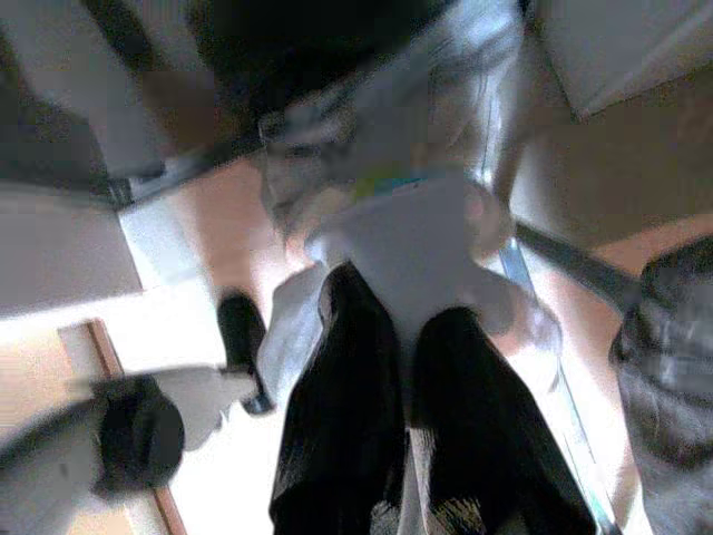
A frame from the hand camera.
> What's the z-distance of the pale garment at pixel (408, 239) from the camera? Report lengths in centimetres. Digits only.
10.0
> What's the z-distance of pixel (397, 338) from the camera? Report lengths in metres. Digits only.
0.077
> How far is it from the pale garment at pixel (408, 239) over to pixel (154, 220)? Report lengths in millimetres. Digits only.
687
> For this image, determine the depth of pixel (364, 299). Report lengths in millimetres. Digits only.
80
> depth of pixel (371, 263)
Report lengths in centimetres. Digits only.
9.3
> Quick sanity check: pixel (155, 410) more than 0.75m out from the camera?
No.
